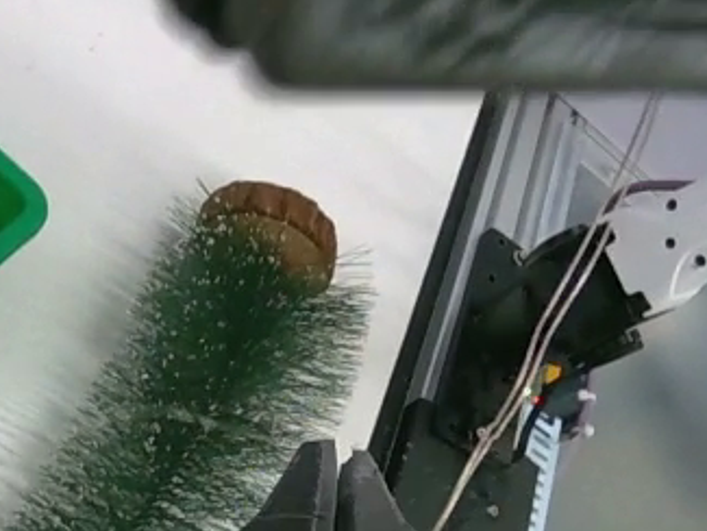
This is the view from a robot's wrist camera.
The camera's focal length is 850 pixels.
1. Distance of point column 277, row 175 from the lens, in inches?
23.7 in.
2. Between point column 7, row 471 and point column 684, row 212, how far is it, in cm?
39.8 cm.
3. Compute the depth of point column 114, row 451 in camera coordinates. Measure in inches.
15.8 in.
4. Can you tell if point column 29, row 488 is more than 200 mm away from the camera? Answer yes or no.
Yes.
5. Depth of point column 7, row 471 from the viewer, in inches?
16.2 in.
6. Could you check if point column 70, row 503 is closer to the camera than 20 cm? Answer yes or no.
No.
